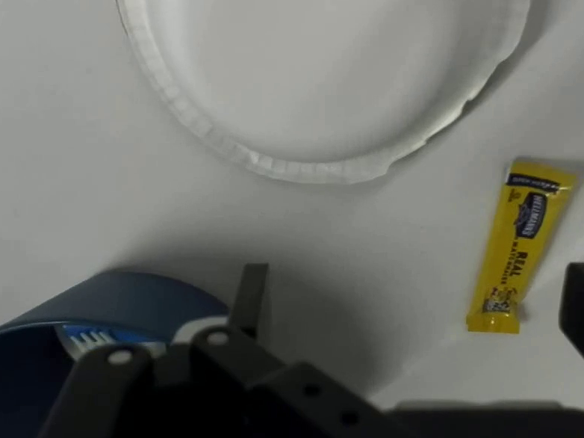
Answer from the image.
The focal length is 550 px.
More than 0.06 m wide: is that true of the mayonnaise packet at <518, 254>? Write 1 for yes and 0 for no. 0
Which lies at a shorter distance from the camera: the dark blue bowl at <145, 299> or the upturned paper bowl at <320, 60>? The upturned paper bowl.
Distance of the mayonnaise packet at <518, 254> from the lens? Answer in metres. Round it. 0.27 m.
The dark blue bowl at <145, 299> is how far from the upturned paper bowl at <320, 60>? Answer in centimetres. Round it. 16 cm.
